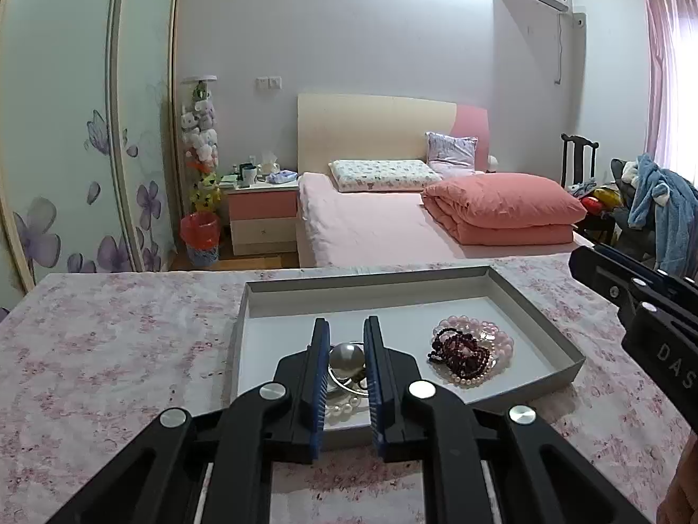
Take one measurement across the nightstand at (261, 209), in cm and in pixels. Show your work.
Physical size ≈ 47.2 cm
Edge pixels: (260, 181), (263, 253)
Apparent size = sqrt((263 - 260)^2 + (253 - 181)^2) = 72 px
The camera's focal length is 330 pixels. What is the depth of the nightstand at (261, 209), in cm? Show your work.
Distance from the camera = focal length * physical size / apparent size = 330 * 47.2 / 72 = 216.3 cm
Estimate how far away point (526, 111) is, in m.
2.414
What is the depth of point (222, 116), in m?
2.027
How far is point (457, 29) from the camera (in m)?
2.048
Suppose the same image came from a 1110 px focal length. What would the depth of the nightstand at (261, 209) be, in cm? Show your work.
Distance from the camera = focal length * physical size / apparent size = 1110 * 47.2 / 72 = 727.7 cm
